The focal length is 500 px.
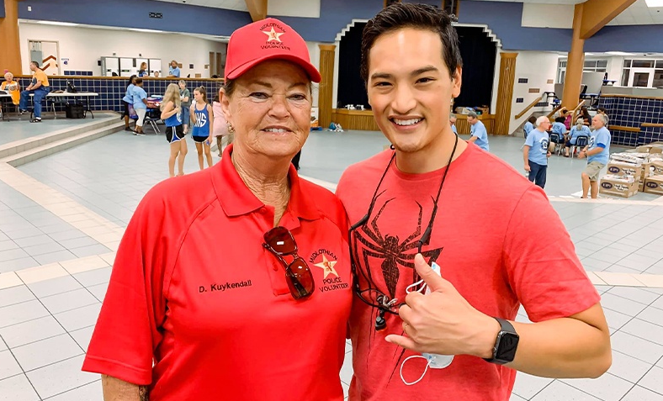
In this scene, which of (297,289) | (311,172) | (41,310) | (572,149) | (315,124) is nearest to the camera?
(297,289)

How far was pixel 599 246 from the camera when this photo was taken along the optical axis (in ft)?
19.4

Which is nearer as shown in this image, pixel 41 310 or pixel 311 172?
pixel 41 310

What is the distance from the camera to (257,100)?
51.5 inches

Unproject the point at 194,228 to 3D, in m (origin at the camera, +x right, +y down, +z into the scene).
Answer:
(-0.34, 0.07, 1.27)

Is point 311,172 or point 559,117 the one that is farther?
point 559,117

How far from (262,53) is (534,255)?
2.69 ft

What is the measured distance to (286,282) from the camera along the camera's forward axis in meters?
1.26

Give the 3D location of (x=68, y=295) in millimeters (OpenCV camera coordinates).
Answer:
(-2098, 759, 4028)

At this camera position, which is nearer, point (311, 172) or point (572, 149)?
point (311, 172)

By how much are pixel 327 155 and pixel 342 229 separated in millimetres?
10670

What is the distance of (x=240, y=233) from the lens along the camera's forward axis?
1.30 meters

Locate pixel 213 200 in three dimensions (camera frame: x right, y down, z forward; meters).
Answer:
(-0.31, 0.00, 1.33)

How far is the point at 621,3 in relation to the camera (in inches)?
606

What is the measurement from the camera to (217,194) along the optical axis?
4.37 ft

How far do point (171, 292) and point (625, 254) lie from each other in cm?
581

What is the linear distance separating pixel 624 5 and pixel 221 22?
13365mm

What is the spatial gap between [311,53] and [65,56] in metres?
8.87

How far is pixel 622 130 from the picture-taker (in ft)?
54.7

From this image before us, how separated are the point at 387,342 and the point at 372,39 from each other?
0.84m

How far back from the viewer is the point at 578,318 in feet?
3.74

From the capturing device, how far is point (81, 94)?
14823 mm

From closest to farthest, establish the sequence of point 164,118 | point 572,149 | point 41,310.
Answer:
point 41,310, point 164,118, point 572,149
